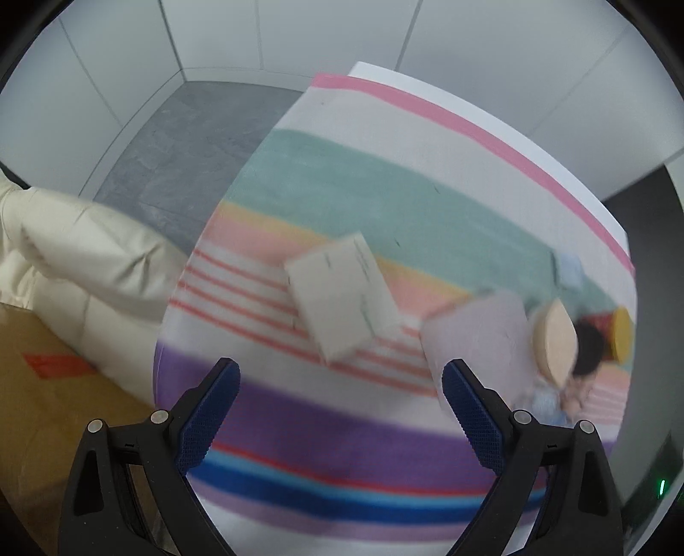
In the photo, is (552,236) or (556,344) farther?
(552,236)

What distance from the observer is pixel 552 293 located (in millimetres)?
189

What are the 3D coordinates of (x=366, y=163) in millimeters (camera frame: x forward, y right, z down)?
(192, 19, -96)

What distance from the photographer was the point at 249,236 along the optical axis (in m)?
0.170

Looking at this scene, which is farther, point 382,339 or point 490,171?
point 490,171

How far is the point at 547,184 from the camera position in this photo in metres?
0.216

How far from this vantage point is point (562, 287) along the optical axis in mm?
192

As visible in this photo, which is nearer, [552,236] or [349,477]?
[349,477]

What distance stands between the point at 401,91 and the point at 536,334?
26.7cm

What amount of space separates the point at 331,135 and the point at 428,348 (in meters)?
0.182

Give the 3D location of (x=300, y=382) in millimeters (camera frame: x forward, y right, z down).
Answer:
(158, -26, 61)

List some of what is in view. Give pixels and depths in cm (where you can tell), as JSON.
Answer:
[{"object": "brown cardboard box", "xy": [42, 407]}, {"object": "pale small box", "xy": [342, 294], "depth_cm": 15.9}]

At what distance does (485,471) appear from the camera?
0.155 metres

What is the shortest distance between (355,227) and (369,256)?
0.088 ft

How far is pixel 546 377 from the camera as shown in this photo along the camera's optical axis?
0.163 m

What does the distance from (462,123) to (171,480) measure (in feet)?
1.061

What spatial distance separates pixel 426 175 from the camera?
0.643 feet

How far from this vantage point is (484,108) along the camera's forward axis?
0.576m
